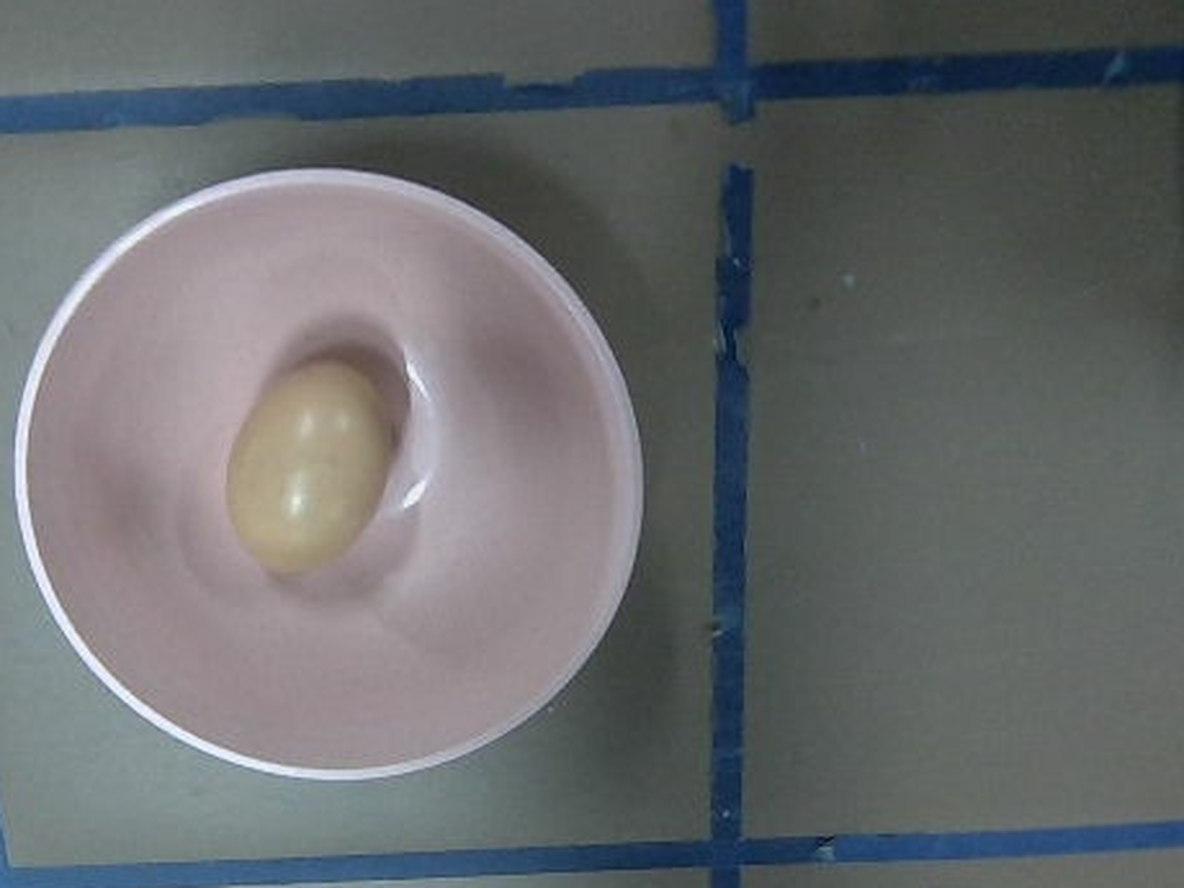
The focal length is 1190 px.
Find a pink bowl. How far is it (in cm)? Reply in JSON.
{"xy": [389, 660], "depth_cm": 33.5}
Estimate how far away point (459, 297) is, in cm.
31.8
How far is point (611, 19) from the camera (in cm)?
32.2
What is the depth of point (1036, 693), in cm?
37.6
